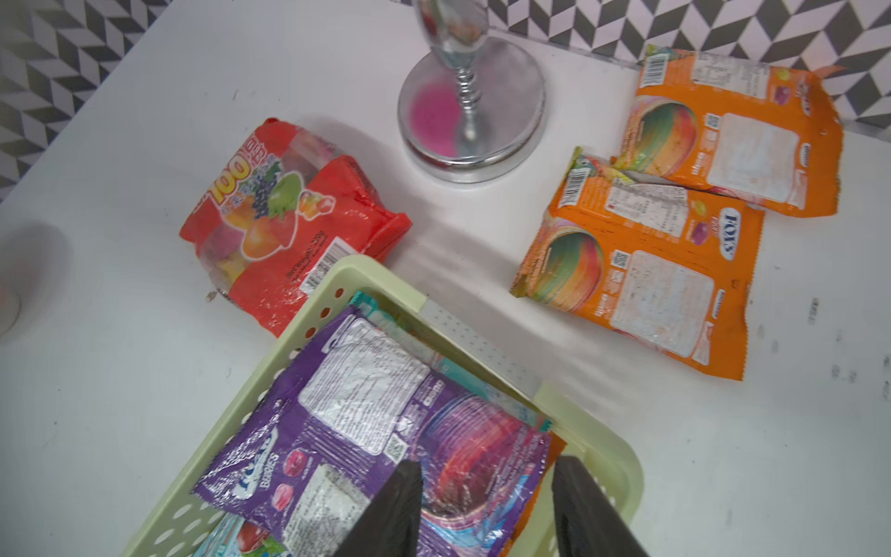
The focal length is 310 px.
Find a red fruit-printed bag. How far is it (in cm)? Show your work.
Pixel: (289, 211)
Edges: (230, 300), (350, 157)
Size in the image = sqrt((350 - 230)**2 + (300 - 157)**2) = 187 px
True size ~ 15.0 cm
Depth = focal length * true size / size in the image = 310 * 15.0 / 187 = 24.9 cm
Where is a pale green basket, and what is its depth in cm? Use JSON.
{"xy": [181, 521], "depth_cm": 20.2}
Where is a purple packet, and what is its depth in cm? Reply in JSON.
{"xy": [357, 409], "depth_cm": 18.8}
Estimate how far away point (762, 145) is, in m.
0.25
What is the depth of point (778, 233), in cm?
25.4
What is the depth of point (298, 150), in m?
0.28
